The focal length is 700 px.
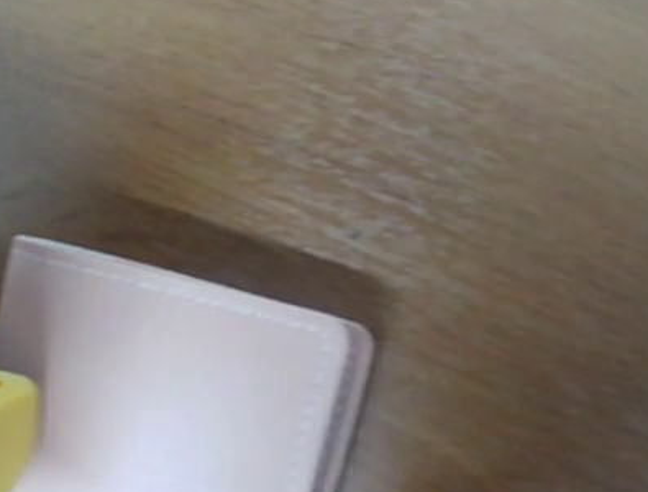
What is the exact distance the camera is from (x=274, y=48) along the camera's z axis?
0.141 meters

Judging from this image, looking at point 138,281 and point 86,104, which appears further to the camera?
point 86,104

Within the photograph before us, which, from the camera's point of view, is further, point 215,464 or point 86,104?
point 86,104

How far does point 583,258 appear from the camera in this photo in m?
0.127

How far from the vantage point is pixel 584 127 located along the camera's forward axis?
5.08 inches

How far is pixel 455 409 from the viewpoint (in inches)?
5.10

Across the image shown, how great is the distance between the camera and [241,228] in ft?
0.458

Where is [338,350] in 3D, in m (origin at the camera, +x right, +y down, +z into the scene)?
(0.002, 0.017, 0.115)

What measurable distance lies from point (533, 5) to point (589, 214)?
0.147 ft

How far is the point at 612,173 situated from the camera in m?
0.128

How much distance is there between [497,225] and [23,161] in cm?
10.6

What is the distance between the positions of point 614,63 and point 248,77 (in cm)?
7.6

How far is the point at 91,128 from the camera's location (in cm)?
14.7

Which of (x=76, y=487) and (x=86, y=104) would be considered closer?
(x=76, y=487)

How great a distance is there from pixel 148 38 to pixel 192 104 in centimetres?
2.0

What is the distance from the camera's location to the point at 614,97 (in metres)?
0.129

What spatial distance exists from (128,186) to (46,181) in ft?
0.071

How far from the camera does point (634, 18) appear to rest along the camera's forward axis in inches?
5.07

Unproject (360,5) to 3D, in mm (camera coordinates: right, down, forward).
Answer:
(7, -51, 139)

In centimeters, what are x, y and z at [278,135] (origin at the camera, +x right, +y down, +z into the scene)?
(-0.9, -2.2, 14.0)
